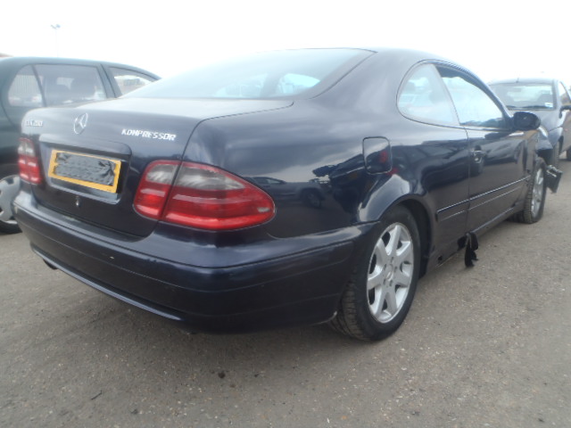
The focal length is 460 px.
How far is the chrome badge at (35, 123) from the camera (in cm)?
204.1
